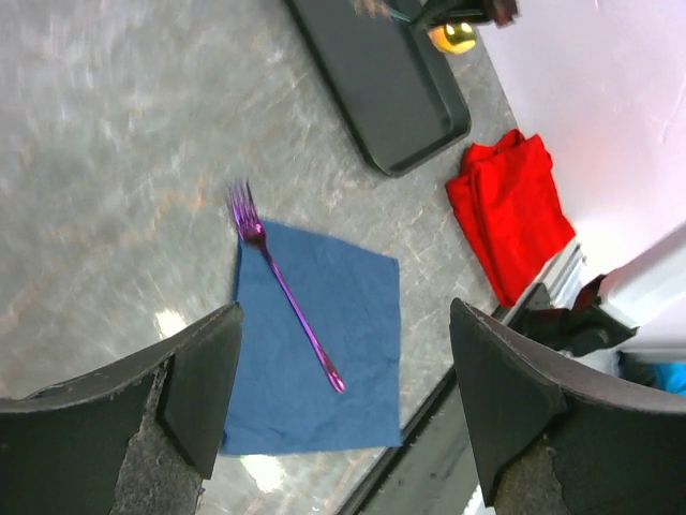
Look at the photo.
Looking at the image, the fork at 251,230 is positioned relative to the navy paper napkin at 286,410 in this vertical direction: up.
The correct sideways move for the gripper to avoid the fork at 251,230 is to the right.
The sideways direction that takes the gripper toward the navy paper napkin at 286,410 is left.
